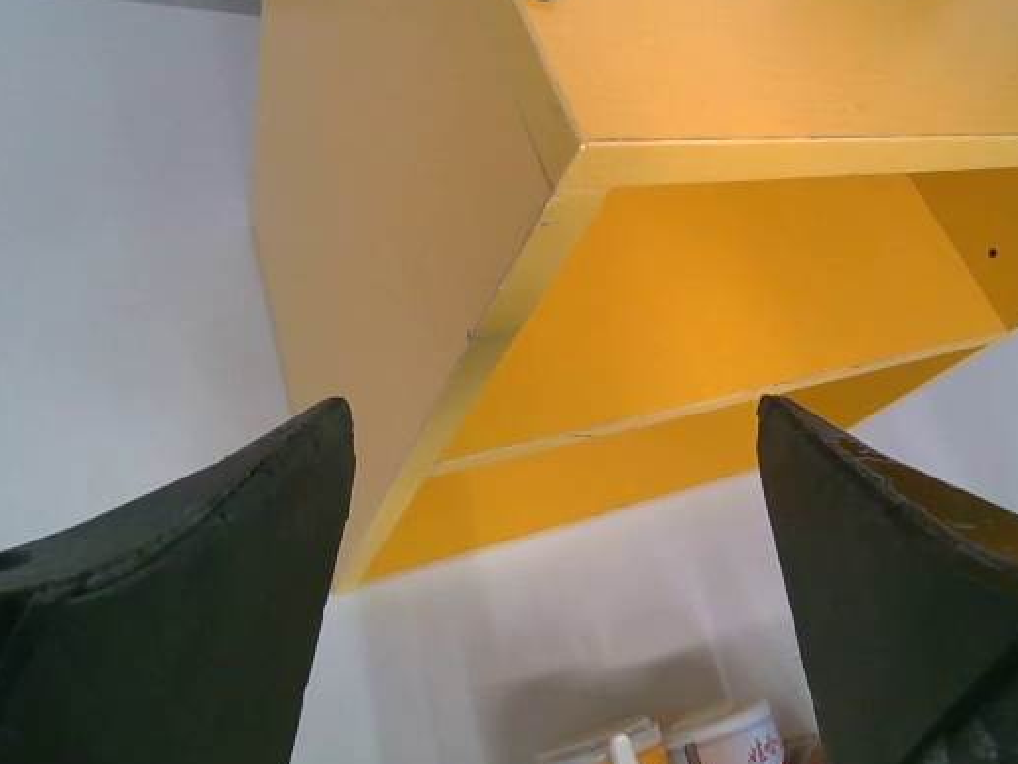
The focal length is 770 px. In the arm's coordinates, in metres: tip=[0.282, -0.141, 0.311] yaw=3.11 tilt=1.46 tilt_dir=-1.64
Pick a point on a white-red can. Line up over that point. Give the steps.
White-red can: at (723, 749)
Where the gripper would land: (348, 667)
Gap right in the picture ≈ 0.177 m
Gap up in the picture ≈ -0.037 m
Picture right, in the arm's axes = (cos(yaw), sin(yaw)) = (cos(3.11), sin(3.11)) = (-1.000, 0.032)
Picture up, in the arm's axes = (-sin(yaw), cos(yaw)) = (-0.032, -1.000)
Move = gap right × picture right + gap up × picture up = 0.177 × (-1.000, 0.032) + (-0.037) × (-0.032, -1.000) = (-0.176, 0.043) m
Goal = tip + move = (0.282, -0.141) + (-0.176, 0.043) = (0.106, -0.098) m
Length of the move = √((-0.176)² + 0.043²) = 0.181 m
Lined up before the move (within 0.02 m)? 0.181 ≥ 0.02, so no
